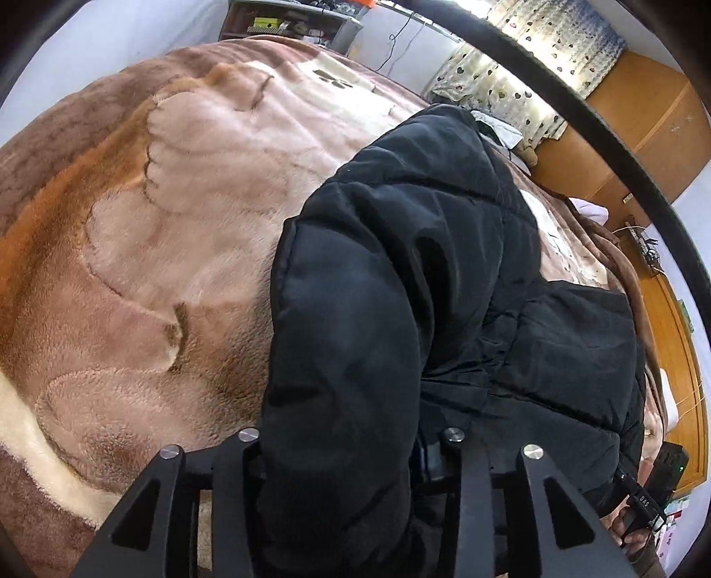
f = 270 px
The distance separating the brown plush blanket near 147,248 and the surface at 238,423 is roughly 140 millimetres.
Comparing the surface at 238,423 with the surface at 303,457, the object at greater depth is the surface at 238,423.
The depth at the brown plush blanket near 147,248 is 155 millimetres.
The surface at 450,285 has a depth from the camera of 139 millimetres.
The distance between the lens and the surface at 335,312 is 90 millimetres.
Between the surface at 173,111 and the surface at 414,280, the nearer to the camera turns out to be the surface at 414,280.
